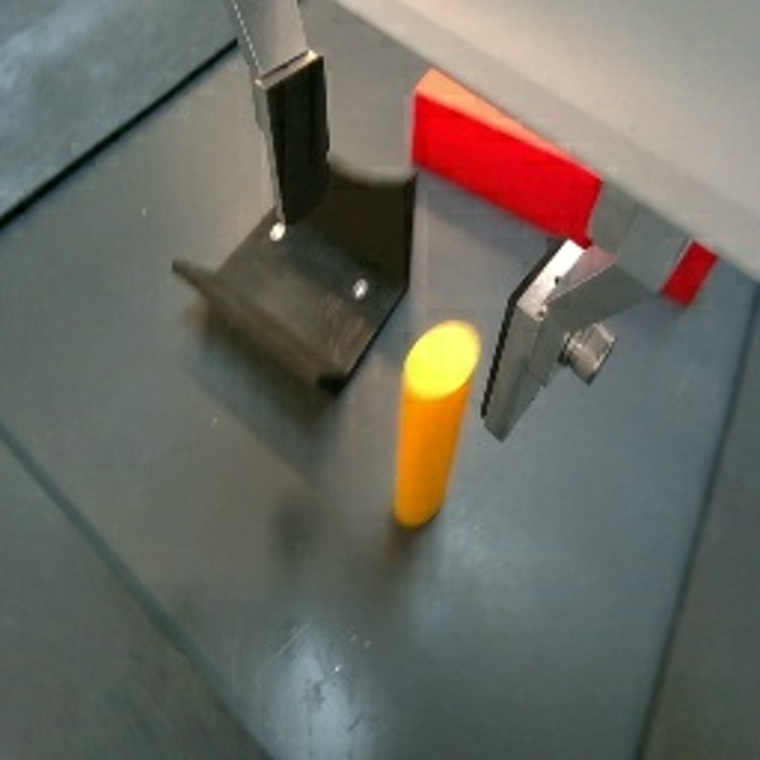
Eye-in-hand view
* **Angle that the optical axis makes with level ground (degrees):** 56
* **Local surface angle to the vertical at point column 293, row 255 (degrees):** 88
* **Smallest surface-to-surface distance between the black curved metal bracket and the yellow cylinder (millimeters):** 58
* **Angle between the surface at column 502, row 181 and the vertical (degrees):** 0
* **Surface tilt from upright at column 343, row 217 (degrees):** 3
